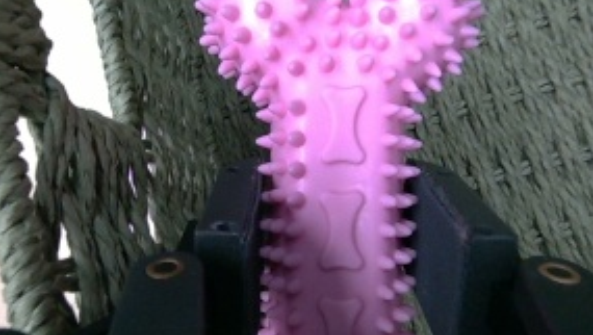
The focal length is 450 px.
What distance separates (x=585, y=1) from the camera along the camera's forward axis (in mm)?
164

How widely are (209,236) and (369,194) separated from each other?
0.026 meters

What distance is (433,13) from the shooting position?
71 millimetres

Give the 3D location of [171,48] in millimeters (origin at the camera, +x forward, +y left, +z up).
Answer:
(163, 46, 43)

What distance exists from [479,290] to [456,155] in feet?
0.356

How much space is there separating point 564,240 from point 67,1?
22.5 cm

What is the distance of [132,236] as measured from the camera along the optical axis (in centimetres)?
8.6

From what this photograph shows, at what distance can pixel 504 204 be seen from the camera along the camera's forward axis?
0.545 feet

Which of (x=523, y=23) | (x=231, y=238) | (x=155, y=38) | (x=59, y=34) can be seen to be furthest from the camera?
(x=59, y=34)

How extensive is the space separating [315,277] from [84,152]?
1.96 inches

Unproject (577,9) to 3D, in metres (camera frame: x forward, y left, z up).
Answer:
(0.165, -0.102, 0.058)

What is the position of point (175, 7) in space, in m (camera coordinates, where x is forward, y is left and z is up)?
(0.180, 0.049, 0.065)

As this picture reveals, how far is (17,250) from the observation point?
6.7cm

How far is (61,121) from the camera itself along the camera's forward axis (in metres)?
0.075

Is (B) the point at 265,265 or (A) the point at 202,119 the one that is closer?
(B) the point at 265,265

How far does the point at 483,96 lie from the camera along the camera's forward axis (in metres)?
0.168

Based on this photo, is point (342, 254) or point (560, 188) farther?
point (560, 188)

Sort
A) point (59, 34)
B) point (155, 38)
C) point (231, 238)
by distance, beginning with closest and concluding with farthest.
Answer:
1. point (231, 238)
2. point (155, 38)
3. point (59, 34)

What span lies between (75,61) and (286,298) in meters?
0.169

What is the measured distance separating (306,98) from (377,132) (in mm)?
13

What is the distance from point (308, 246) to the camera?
0.244 feet

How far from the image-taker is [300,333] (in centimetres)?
7.5

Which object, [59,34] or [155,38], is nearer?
[155,38]
